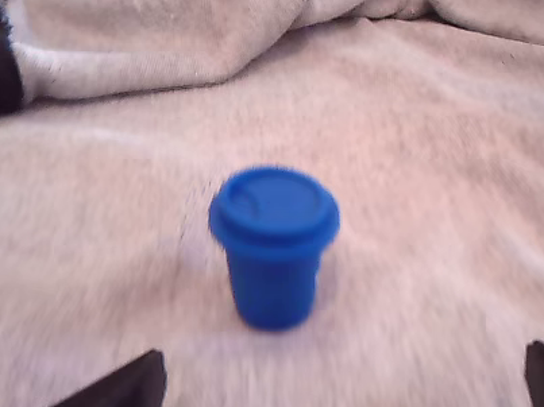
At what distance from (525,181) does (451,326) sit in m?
0.089

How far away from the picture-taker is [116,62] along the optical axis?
28.5cm

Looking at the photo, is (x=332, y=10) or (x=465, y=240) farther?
(x=332, y=10)

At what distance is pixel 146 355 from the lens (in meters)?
0.128

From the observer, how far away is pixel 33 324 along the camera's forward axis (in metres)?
0.178

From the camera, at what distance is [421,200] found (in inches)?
8.95

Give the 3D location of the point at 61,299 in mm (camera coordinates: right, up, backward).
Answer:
(-62, -29, -185)

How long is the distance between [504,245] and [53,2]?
0.819 ft

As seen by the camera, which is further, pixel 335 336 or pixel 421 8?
pixel 421 8

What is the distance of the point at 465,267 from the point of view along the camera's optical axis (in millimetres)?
199

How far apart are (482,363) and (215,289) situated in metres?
0.082

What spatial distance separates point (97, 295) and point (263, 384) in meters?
0.059

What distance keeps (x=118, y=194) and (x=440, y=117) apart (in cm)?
14.6

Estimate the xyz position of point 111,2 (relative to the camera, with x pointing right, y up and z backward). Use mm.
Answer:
(-79, 100, -314)

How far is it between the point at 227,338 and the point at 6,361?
0.058m

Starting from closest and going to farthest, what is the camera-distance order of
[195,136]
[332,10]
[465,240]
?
[465,240]
[195,136]
[332,10]

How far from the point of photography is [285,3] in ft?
1.008

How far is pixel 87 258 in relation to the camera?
199 millimetres

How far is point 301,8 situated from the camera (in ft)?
1.026

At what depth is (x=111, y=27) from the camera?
0.313 metres

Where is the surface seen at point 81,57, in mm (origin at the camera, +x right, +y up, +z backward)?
(-83, 65, -280)

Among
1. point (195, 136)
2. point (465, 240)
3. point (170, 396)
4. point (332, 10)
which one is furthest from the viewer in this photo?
point (332, 10)

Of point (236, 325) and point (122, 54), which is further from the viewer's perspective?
point (122, 54)
